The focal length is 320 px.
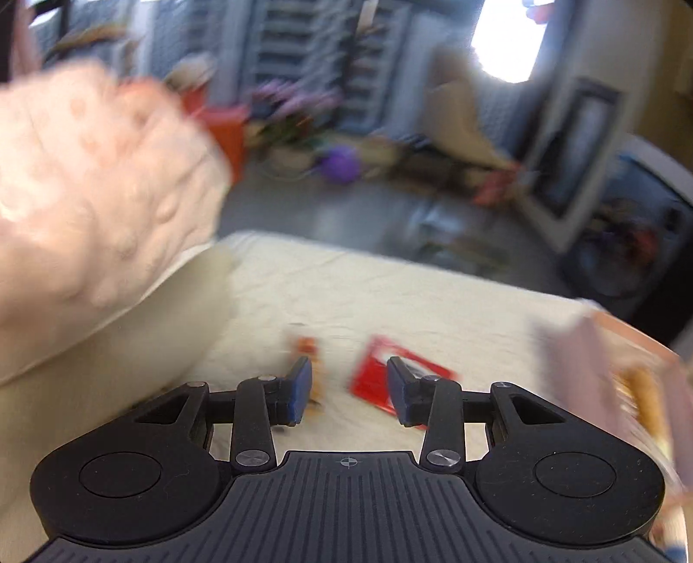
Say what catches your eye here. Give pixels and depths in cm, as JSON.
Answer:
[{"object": "red packet", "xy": [372, 376], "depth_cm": 21.2}, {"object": "pink sleeve", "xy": [87, 195], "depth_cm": 6.6}, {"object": "orange snack", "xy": [309, 346], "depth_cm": 21.9}]

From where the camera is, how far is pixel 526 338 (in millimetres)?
287

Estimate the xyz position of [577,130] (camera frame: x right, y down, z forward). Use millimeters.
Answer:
(1410, -965, 1453)

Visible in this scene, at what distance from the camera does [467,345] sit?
26.1 cm

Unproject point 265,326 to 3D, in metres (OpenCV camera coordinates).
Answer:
(-0.059, 0.028, 0.226)

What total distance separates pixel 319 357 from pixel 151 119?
0.177 metres

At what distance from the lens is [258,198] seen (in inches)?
54.32

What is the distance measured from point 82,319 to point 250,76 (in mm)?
2427

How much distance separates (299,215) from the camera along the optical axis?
1.362 m

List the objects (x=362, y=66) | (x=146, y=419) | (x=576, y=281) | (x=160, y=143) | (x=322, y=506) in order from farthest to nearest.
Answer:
(x=362, y=66)
(x=576, y=281)
(x=160, y=143)
(x=146, y=419)
(x=322, y=506)

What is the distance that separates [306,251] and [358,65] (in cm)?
187.8

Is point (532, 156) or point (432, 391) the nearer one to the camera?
point (432, 391)

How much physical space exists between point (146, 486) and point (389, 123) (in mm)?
2186

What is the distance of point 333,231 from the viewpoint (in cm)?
133.0

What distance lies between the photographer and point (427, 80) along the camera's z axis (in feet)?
4.293

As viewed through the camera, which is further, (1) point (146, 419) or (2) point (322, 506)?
(1) point (146, 419)

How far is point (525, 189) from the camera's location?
1.960 metres

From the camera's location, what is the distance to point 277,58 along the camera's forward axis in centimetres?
180.0
